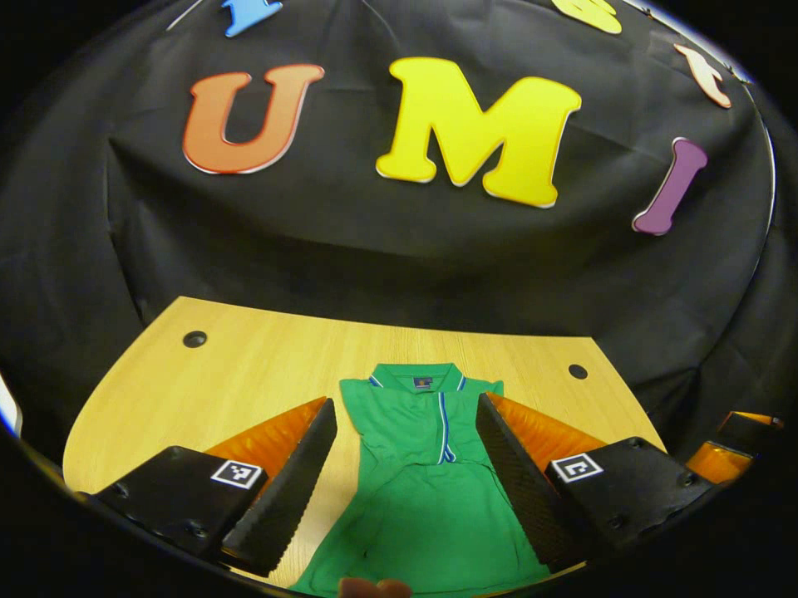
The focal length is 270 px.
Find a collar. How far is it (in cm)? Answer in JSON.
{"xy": [400, 376], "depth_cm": 43.2}
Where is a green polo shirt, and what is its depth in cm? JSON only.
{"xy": [433, 501], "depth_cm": 23.8}
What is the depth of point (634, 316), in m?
0.49
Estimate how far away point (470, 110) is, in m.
0.29
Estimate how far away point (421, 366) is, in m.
0.46
